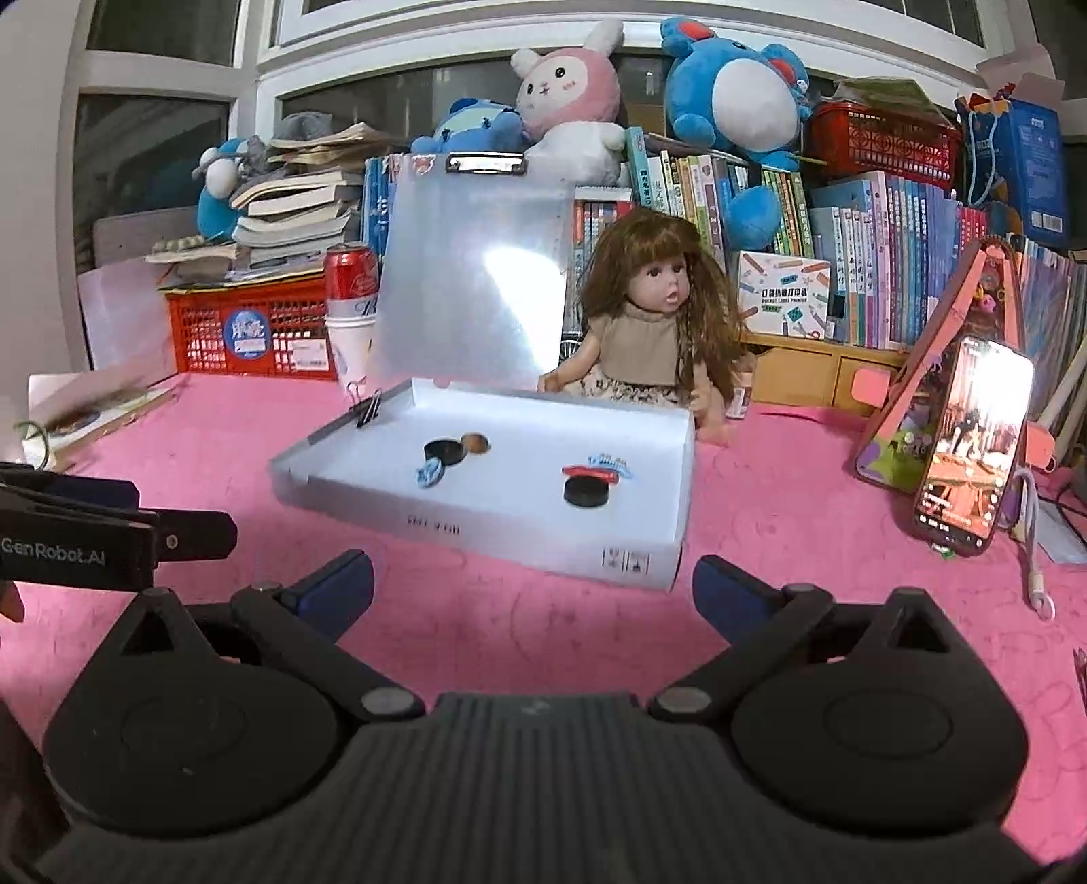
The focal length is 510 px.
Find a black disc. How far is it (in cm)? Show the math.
Pixel: (586, 492)
Endpoints: (564, 491), (609, 491)
Span in pixels = 609 - 564 = 45 px
Actual span ≈ 3.3 cm
Depth = focal length * actual span / span in pixels = 510 * 3.3 / 45 = 37.4 cm
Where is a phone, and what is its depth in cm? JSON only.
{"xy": [941, 520], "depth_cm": 29.7}
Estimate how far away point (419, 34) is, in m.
0.652
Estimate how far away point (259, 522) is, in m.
0.332
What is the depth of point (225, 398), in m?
0.583
